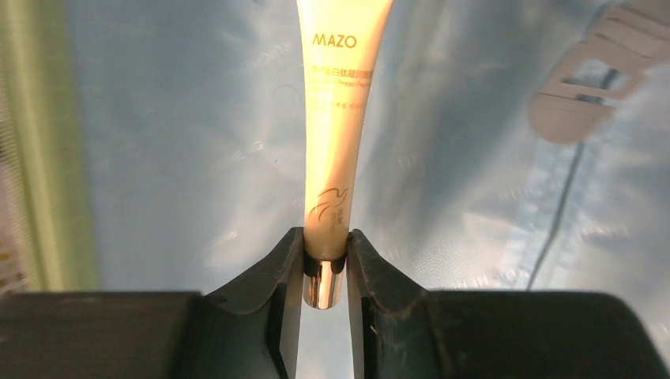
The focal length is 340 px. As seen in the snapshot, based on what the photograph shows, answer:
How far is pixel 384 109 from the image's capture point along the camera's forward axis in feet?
0.588

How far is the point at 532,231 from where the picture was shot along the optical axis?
182 millimetres

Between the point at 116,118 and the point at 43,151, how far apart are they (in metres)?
0.155

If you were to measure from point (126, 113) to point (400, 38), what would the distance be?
0.217m

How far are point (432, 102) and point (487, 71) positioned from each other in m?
0.028

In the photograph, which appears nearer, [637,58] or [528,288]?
[637,58]

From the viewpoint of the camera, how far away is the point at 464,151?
0.579ft

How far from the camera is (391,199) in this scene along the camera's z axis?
193mm

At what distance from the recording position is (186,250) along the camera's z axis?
0.285 m

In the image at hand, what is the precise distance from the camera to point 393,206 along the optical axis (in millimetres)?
194

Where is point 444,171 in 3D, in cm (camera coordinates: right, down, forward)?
(6.0, -1.2, 18.2)

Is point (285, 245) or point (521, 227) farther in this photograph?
point (521, 227)

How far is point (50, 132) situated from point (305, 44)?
0.350 feet

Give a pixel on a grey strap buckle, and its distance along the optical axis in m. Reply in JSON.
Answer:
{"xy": [589, 87], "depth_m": 0.150}

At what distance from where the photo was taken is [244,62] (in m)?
0.218

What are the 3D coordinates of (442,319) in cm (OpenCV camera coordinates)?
(1.2, 1.4, 3.7)

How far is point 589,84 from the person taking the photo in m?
0.150

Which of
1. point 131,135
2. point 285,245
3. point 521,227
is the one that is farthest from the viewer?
point 131,135

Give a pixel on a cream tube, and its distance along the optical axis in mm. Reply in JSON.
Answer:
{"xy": [336, 118], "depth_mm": 110}
